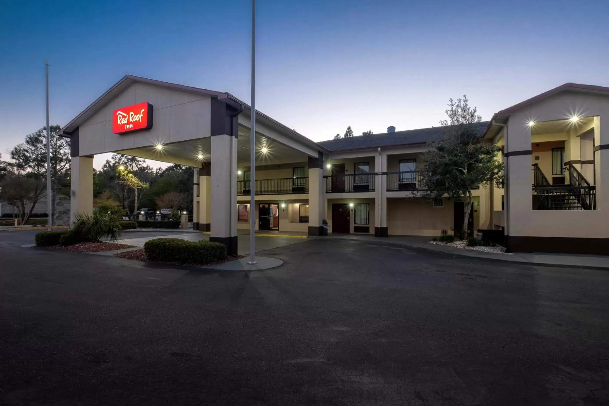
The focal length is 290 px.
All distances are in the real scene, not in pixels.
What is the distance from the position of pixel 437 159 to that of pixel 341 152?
289 inches

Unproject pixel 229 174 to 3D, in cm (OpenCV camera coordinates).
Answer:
(-286, -109, 1099)

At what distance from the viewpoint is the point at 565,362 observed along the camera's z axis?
348 centimetres

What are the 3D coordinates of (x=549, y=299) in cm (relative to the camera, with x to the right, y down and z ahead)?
(506, 200, 605)

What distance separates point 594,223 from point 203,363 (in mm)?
15204

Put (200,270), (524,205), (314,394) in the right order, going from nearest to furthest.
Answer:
1. (314,394)
2. (200,270)
3. (524,205)

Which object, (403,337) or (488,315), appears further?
(488,315)

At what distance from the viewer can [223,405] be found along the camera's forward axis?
8.43 ft

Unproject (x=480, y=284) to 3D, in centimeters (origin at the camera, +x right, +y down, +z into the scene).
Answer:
(438, 204, 725)

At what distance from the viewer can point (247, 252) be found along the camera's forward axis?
1238 cm

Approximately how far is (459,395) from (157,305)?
5.07 m

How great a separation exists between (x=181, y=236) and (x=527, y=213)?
19189mm

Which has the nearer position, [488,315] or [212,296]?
[488,315]

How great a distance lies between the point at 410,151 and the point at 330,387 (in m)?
17.9

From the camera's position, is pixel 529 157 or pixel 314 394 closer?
pixel 314 394

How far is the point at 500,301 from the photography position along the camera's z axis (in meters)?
5.87

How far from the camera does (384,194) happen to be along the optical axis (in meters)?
19.2

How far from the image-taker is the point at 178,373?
3.11 m

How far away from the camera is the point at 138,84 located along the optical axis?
13101mm

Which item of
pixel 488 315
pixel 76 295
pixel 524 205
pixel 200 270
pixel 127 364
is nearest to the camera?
pixel 127 364

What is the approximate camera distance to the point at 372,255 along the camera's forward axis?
11.9 meters

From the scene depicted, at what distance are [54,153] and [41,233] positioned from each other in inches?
1359

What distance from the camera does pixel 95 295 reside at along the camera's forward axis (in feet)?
19.9
